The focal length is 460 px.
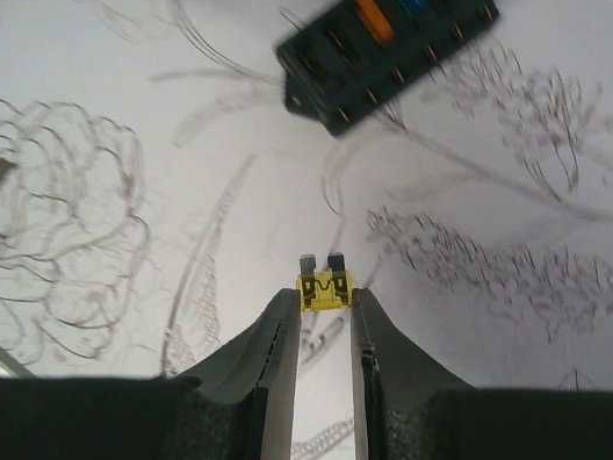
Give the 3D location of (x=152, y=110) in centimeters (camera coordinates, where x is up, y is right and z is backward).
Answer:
(5.9, -7.6, -23.1)

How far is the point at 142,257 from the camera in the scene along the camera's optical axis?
0.230 m

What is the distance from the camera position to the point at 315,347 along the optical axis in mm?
220

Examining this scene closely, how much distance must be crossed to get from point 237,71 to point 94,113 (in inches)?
2.96

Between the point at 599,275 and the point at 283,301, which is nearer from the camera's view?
the point at 283,301

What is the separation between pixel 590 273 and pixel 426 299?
7.8cm

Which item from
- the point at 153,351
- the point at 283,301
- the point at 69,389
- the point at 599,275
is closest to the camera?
the point at 69,389

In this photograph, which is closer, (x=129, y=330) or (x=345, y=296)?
(x=345, y=296)

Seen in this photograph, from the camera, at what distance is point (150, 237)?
0.755 feet

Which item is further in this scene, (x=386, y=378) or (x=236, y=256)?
(x=236, y=256)

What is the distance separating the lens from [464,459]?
3.3 centimetres

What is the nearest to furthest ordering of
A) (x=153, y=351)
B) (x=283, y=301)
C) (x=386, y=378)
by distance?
1. (x=386, y=378)
2. (x=283, y=301)
3. (x=153, y=351)

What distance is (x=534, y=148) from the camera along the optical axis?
21.0 centimetres

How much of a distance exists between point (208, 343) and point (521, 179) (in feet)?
0.559

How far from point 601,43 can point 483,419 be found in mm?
238

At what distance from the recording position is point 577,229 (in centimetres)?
20.7

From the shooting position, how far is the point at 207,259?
0.744ft

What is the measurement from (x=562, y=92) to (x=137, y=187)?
0.210 metres

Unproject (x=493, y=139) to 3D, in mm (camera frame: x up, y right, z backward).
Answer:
(43, 89, -212)

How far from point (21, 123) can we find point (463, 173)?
22.2 cm

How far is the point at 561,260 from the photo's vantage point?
0.208 meters

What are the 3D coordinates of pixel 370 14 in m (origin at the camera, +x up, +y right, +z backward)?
(0.086, 0.026, -0.184)

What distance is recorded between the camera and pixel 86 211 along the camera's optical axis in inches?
9.22
